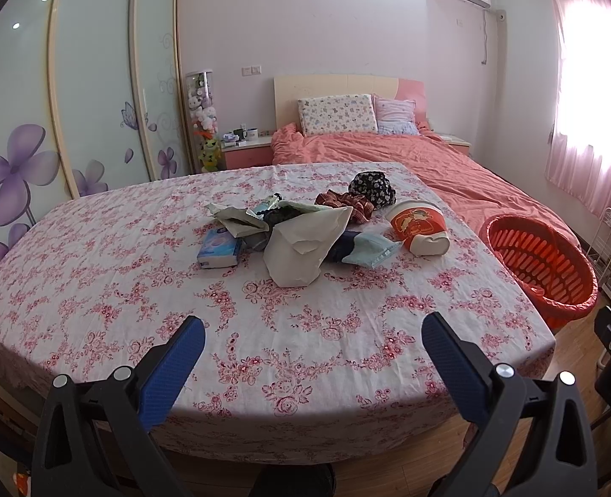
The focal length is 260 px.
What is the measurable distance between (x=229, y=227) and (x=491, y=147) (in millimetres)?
3444

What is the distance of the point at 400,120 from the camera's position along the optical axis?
6.893 feet

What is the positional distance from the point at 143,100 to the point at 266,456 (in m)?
1.95

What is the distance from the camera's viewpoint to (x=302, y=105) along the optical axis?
1992 millimetres

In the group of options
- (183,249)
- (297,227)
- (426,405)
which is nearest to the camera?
(426,405)

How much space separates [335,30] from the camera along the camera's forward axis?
5.849 feet

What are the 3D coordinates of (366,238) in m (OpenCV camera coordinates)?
(0.069, -0.011, 0.290)

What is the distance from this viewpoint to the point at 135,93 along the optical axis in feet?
3.98

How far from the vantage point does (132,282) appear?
30.2 centimetres

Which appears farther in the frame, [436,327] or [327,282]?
[327,282]

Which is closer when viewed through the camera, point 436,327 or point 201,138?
point 436,327

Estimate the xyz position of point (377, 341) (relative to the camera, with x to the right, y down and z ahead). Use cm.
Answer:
(6.6, 8.7, 22.8)

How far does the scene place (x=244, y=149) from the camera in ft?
6.60

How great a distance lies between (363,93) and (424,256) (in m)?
2.30

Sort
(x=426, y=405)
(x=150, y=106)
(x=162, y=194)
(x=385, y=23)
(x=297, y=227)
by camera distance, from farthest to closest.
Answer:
(x=385, y=23)
(x=150, y=106)
(x=162, y=194)
(x=297, y=227)
(x=426, y=405)

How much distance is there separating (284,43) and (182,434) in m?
2.61

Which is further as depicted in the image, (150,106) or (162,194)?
(150,106)

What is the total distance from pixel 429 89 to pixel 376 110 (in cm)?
79.0

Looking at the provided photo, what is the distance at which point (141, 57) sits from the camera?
1.15 m

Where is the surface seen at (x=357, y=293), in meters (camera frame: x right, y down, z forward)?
(0.056, 0.050, 0.280)

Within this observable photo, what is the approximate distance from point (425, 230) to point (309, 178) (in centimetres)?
30.8

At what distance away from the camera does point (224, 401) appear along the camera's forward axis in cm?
18.3

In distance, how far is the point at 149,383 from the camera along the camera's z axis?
6.5cm
